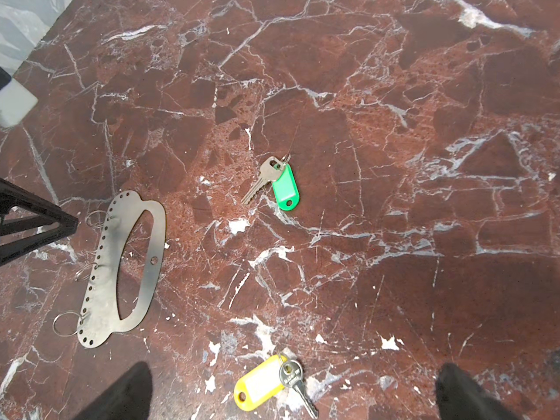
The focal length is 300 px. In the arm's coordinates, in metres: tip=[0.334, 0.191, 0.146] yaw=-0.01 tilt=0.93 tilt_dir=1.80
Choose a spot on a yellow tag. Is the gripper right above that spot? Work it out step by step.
Yellow tag: pixel (259, 386)
Where the gripper would land: (344, 362)
Error right in the picture ≈ -0.064 m
Error up in the picture ≈ -0.015 m
Picture right, in the arm's axes = (cos(yaw), sin(yaw)) = (cos(-0.01), sin(-0.01)) = (1.000, -0.010)
Picture up, in the arm's axes = (-sin(yaw), cos(yaw)) = (0.010, 1.000)
Move = error right * picture right + error up * picture up = -0.064 * (1.000, -0.010) + (-0.015) * (0.010, 1.000) = (-0.064, -0.014) m
New position = tip + move = (0.334, 0.191) + (-0.064, -0.014) = (0.270, 0.177) m
Distance to move = sqrt((-0.064)^2 + (-0.014)^2) = 0.066 m
Lined up (within 0.02 m)? 0.066 >= 0.02, so no
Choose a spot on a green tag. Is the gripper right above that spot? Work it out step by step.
Green tag: pixel (285, 189)
Where the gripper would land: (344, 362)
Error right in the picture ≈ -0.042 m
Error up in the picture ≈ 0.135 m
Picture right, in the arm's axes = (cos(yaw), sin(yaw)) = (cos(-0.01), sin(-0.01)) = (1.000, -0.010)
Picture up, in the arm's axes = (-sin(yaw), cos(yaw)) = (0.010, 1.000)
Move = error right * picture right + error up * picture up = -0.042 * (1.000, -0.010) + 0.135 * (0.010, 1.000) = (-0.041, 0.135) m
New position = tip + move = (0.334, 0.191) + (-0.041, 0.135) = (0.293, 0.326) m
Distance to move = sqrt((-0.041)^2 + 0.135^2) = 0.141 m
Lined up (within 0.02 m)? 0.141 >= 0.02, so no
